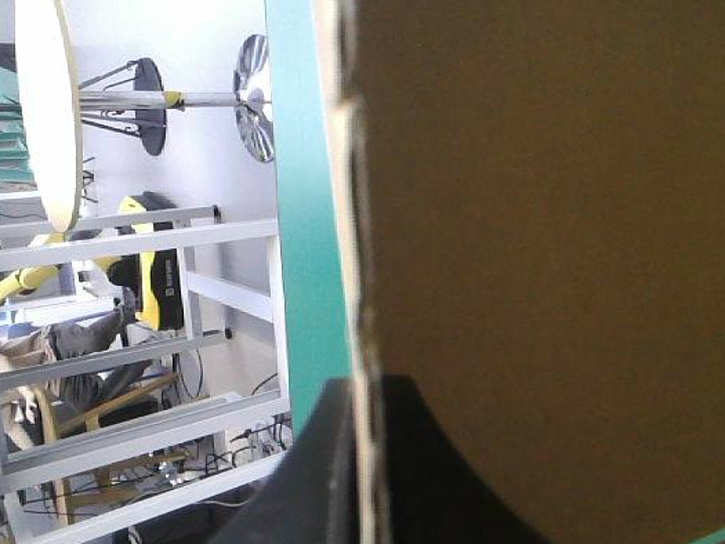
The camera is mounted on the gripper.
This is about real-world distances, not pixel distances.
Query: Can you estimate how far the spot at pixel 171,376 is from the spot at pixel 315,354?
Result: Roughly 3.48 m.
Query: I need to know: is the spot at pixel 315,354 nearer the camera than the spot at pixel 171,376 is? Write 1 for yes and 0 for no.
Result: 1
Query: Find the depth of the spot at pixel 40,18.
Result: I'd say 1.77 m.
Query: How far does the spot at pixel 163,543 lie from the point of view of this shot?
Result: I'd say 2.73 m.
Query: In the actual world, the spot at pixel 40,18 is how far from the spot at pixel 163,543?
Result: Close to 1.97 m.
